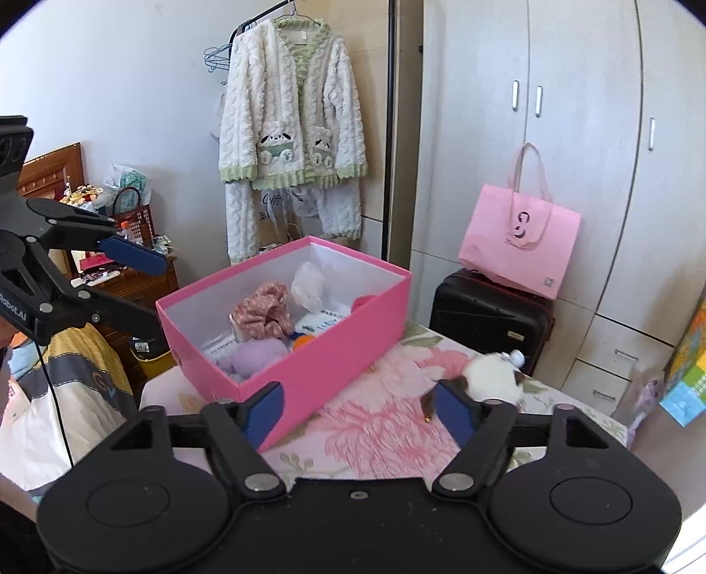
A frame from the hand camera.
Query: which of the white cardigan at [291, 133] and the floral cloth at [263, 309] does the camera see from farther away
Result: The white cardigan is the more distant one.
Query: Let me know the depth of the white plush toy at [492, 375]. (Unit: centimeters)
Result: I'd say 35.5 cm.
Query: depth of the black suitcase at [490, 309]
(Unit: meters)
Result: The black suitcase at [490, 309] sits about 0.865 m away.
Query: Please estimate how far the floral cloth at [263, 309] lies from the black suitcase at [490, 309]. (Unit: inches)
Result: 26.0 in
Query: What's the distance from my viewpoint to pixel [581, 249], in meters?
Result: I'd say 0.814 m.
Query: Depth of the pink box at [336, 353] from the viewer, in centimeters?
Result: 36.5 cm or so.
